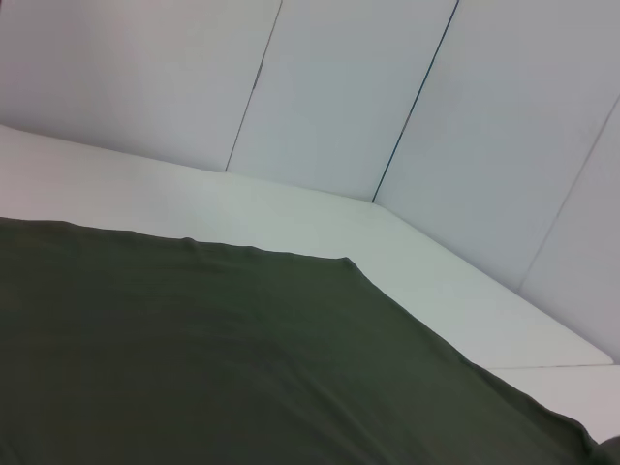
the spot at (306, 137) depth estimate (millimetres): 1067
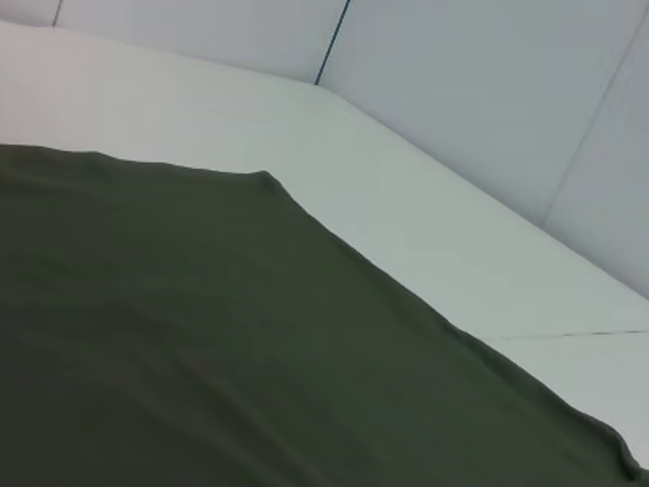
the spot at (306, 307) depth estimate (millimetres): 607
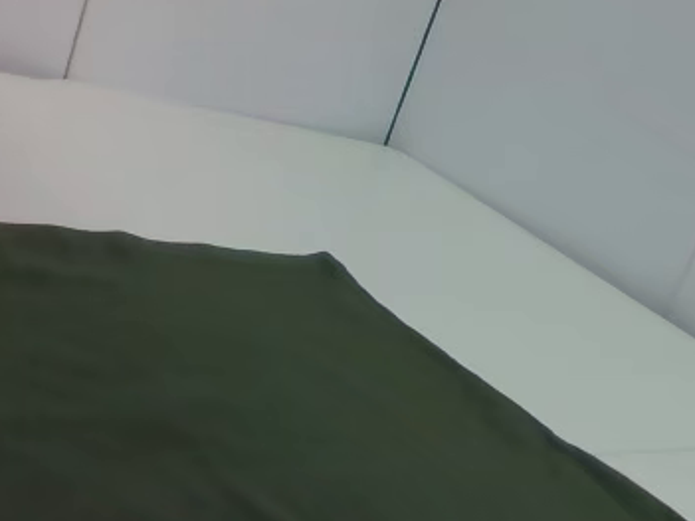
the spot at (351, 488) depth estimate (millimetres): 525
